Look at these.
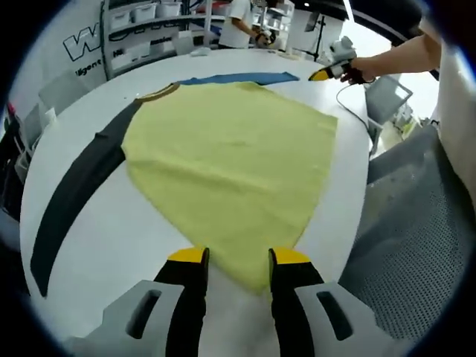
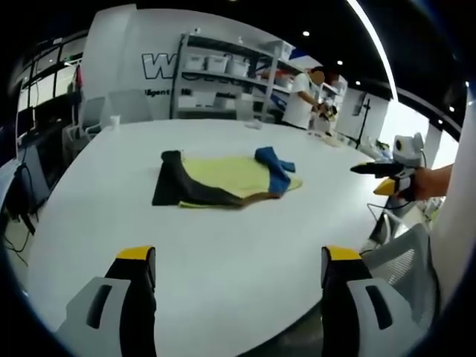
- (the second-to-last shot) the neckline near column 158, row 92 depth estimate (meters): 0.324
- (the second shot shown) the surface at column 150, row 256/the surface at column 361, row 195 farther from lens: surface at column 361, row 195
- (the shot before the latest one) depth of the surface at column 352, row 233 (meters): 0.149
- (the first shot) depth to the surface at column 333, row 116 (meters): 0.326
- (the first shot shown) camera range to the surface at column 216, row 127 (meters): 0.234
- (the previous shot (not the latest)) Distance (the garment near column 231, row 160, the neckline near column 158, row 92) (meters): 0.312
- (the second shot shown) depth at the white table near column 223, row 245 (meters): 0.252
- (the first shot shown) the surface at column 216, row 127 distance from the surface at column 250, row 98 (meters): 0.139
